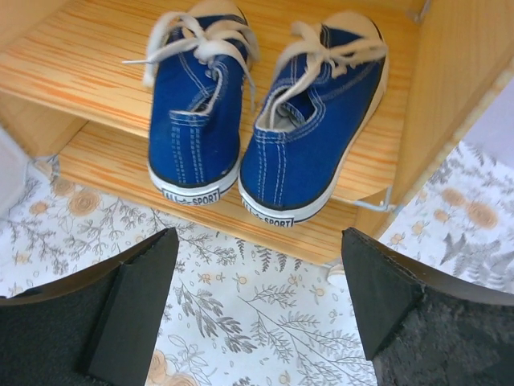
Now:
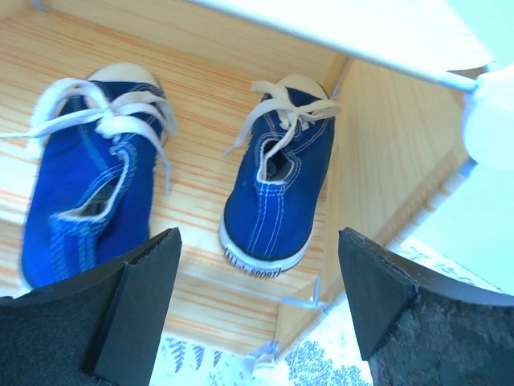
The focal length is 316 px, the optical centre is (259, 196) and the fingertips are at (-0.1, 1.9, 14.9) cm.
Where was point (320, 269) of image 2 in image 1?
[392, 179]
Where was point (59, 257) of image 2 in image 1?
[177, 145]
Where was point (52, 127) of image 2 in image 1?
[161, 55]
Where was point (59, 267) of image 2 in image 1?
[178, 152]
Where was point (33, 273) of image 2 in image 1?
[158, 163]
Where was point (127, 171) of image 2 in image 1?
[221, 84]
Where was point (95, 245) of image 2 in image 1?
[201, 137]
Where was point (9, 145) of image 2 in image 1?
[130, 79]
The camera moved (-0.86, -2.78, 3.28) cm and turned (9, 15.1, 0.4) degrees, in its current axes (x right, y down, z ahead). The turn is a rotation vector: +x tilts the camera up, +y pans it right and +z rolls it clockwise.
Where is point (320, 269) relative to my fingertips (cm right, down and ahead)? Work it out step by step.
Match in image 1: (392, 179)
Lens distortion: small
Without the rotation = (392, 179) rotated by (-9, -15.1, -0.4) degrees = (302, 228)
Parallax in y = 228 - 269 = -41 px
Pixels from centre = 228 - 196 = 32 px
Depth = (focal length * move down - pixels from centre * move ahead) / parallax = (316 * (-2.78) - 32 * 3.28) / (-41) = (-878.48 - 104.96) / (-41) = -983.44 / (-41) = 24.0 cm
Right of the camera = (x - centre x) * depth / focal length = (320 - 259) * 24.0 / 316 = 4.6 cm
Down from the camera = (y - centre y) * depth / focal length = (269 - 196) * 24.0 / 316 = 5.5 cm
From the fingertips = (right, down, depth) - fingertips = (4.6, 5.5, 24.0) - (-0.1, 1.9, 14.9) = (4.7, 3.6, 9.1) cm
Between the fingers? no
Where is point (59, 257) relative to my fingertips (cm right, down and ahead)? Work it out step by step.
Match in image 1: (177, 145)
Lens distortion: small
Without the rotation = (177, 145) rotated by (-9, -15.1, -0.4) degrees = (81, 193)
Parallax in y = 193 - 257 = -64 px
Pixels from centre = 193 - 196 = -3 px
Depth = (focal length * move down - pixels from centre * move ahead) / parallax = (316 * (-2.78) - (-3) * 3.28) / (-64) = (-878.48 - (-9.84)) / (-64) = -868.64 / (-64) = 13.6 cm
Right of the camera = (x - centre x) * depth / focal length = (59 - 259) * 13.6 / 316 = -8.6 cm
Down from the camera = (y - centre y) * depth / focal length = (257 - 196) * 13.6 / 316 = 2.6 cm
From the fingertips = (right, down, depth) - fingertips = (-8.6, 2.6, 13.6) - (-0.1, 1.9, 14.9) = (-8.5, 0.7, -1.3) cm
Between the fingers? no
